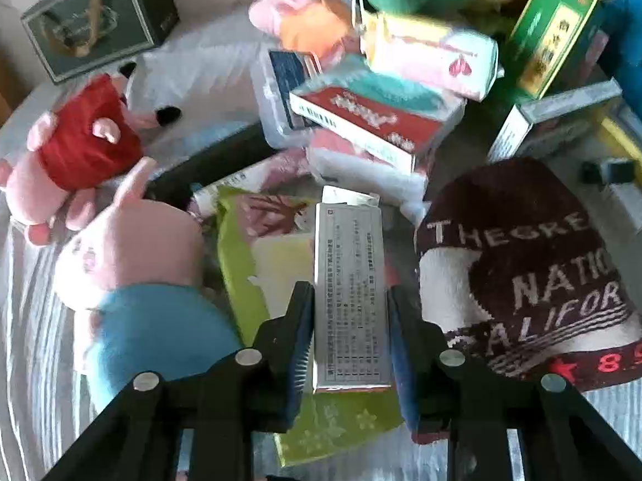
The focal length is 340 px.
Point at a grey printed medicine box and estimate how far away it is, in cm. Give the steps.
Pixel: (350, 291)
Edge pixels: (315, 289), (386, 289)
Size in the image = 386 - 315 = 71 px
True size ~ 2.5 cm
Distance = focal length * true size / size in the image = 340 * 2.5 / 71 = 12.0 cm
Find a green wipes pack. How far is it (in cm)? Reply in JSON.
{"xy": [270, 269], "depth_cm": 17.9}
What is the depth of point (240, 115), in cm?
33.1
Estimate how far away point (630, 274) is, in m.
0.20
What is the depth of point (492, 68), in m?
0.19
